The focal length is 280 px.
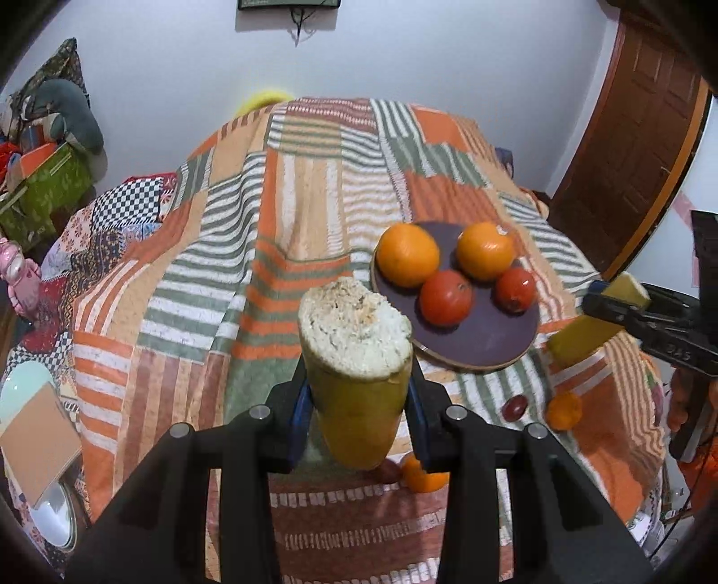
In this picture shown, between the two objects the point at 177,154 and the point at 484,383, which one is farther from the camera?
the point at 177,154

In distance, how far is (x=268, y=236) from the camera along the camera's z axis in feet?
0.826

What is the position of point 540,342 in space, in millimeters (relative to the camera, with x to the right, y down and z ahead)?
(190, 56, 244)

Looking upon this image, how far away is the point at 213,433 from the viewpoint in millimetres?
66

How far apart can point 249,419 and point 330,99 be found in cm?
59.7

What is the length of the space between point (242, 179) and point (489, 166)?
1.643ft

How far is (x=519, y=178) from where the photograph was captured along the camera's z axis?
1.697 m

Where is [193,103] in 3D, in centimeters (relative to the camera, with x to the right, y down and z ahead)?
(-71.7, -80.3, 82.3)

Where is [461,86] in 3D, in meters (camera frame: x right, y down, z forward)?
(0.532, -1.061, 1.080)

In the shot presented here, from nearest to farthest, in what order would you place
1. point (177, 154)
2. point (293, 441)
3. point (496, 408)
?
point (293, 441)
point (496, 408)
point (177, 154)

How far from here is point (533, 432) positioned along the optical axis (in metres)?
0.062

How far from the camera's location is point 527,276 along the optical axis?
0.250m

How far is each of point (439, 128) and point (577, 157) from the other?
1.856m

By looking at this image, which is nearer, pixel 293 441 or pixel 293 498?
pixel 293 441

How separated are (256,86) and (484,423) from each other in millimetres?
1303

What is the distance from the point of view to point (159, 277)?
0.219m

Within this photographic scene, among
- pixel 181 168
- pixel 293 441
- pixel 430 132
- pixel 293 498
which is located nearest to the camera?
pixel 293 441

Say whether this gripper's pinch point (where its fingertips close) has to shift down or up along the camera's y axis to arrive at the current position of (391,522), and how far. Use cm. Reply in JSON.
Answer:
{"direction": "down", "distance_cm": 12.1}

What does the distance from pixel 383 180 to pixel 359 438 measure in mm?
374

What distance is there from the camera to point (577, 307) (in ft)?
0.954

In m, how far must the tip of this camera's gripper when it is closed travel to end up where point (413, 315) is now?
0.134

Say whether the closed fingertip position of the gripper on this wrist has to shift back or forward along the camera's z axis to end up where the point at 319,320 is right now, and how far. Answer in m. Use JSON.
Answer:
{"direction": "back", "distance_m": 0.057}

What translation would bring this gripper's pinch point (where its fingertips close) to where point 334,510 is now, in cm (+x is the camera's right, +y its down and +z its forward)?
(-1.7, 11.0, 0.8)

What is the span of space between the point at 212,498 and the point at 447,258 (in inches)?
12.63

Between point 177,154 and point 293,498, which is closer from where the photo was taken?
point 293,498

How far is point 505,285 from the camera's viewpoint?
25.9 cm

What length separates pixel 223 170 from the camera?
1.198 ft
